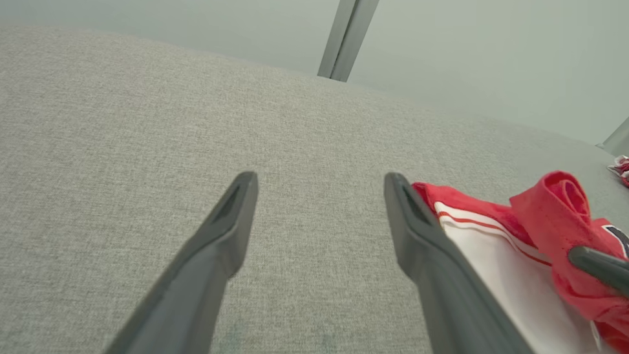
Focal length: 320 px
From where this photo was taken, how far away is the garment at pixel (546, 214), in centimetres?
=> 18.4 centimetres
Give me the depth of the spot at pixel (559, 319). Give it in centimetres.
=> 19.9 centimetres
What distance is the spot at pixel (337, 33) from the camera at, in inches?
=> 26.0 inches
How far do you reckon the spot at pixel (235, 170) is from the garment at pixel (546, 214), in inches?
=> 8.0 inches
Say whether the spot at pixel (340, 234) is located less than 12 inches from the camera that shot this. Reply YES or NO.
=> YES
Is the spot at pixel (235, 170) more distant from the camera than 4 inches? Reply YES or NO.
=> YES
